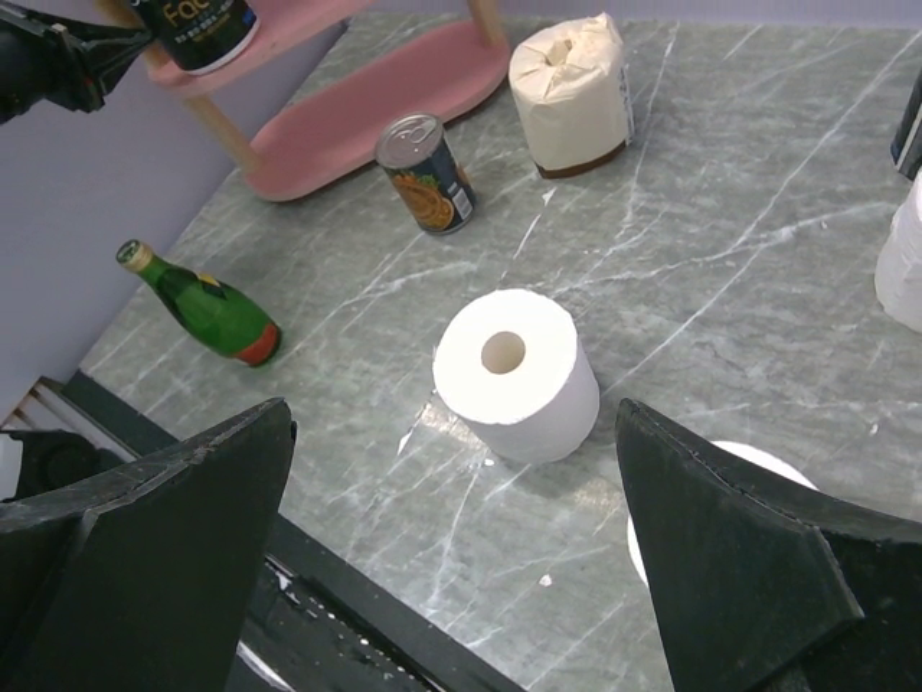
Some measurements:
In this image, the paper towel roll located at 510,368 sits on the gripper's right.
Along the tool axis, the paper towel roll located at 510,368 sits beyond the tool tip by 18cm.
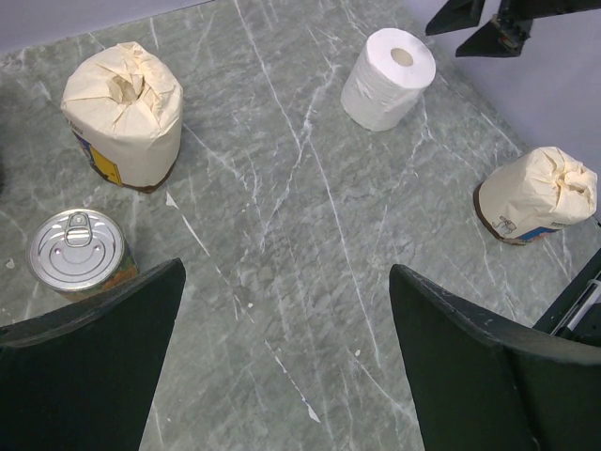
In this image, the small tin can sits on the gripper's left.
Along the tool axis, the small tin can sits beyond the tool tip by 9cm.
